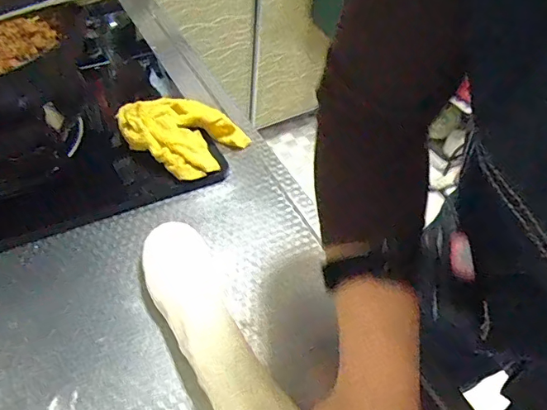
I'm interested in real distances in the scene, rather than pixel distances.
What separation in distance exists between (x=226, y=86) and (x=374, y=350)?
1293 millimetres

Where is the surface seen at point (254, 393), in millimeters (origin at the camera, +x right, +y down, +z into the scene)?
(-15, 143, 349)

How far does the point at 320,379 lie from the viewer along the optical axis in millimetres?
483

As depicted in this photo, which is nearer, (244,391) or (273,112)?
(244,391)

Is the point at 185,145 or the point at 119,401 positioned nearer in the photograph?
the point at 119,401

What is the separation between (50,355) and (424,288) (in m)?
0.319

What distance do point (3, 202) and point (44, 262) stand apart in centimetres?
12.1

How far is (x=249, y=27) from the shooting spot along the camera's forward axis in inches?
53.92

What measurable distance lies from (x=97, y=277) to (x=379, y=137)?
0.300 meters

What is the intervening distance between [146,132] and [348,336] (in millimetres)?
335

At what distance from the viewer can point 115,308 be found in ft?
1.412

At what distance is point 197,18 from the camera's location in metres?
1.237

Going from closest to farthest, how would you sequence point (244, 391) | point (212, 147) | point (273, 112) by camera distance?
1. point (244, 391)
2. point (212, 147)
3. point (273, 112)

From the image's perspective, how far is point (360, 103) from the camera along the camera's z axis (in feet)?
1.158

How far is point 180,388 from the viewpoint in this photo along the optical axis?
1.273 ft

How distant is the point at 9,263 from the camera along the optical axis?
453mm

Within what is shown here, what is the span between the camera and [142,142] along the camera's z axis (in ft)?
1.759

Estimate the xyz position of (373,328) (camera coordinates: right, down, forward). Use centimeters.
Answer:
(7.1, 8.8, 33.8)

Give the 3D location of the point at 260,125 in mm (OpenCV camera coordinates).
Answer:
(-47, -283, 1653)

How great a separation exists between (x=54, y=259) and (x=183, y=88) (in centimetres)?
115.8

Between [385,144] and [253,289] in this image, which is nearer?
[385,144]

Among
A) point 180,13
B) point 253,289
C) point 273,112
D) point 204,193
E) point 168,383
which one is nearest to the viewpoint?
point 168,383

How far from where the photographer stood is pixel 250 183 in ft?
1.821
